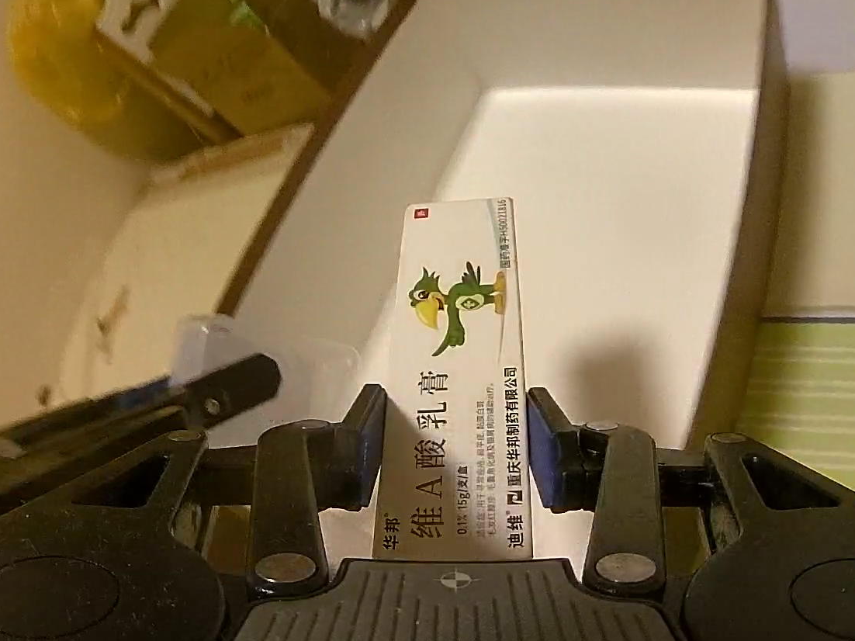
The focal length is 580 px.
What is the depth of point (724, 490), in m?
0.072
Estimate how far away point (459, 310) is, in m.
0.146
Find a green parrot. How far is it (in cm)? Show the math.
Pixel: (427, 297)
Edges: (418, 316), (505, 280)
Size in the image = √((505 - 418)² + (316 - 280)²) = 94 px
Real size ≈ 2.4 cm
Distance = focal length × real size / size in the image = 580 × 2.4 / 94 = 14.8 cm
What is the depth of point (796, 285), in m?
0.271
